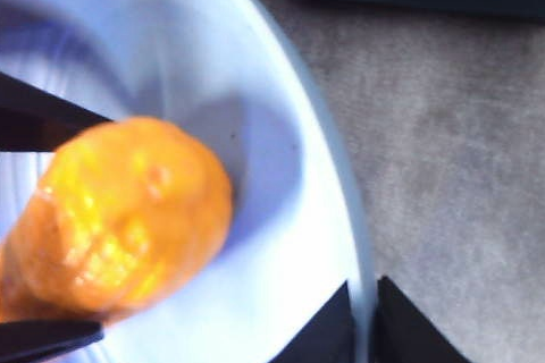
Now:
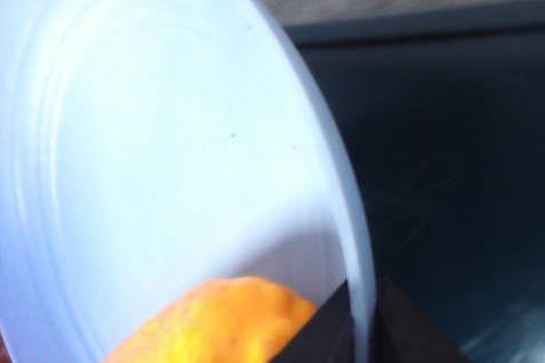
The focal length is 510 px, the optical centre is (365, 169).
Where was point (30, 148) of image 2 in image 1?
out of view
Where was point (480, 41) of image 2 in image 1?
out of view
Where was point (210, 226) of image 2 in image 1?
out of view
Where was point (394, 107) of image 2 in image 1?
out of view
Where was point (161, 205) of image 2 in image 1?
out of view
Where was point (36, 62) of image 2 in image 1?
out of view
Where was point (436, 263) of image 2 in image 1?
out of view
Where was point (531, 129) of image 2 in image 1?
out of view
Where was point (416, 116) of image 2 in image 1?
out of view
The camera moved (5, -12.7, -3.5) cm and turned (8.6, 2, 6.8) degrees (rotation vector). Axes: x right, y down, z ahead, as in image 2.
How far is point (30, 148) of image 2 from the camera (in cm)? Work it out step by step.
In image 1: out of view, so can't triangulate
Estimated depth ≈ 20.4 cm
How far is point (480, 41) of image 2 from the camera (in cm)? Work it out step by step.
In image 1: out of view, so can't triangulate
Estimated depth ≈ 19.3 cm
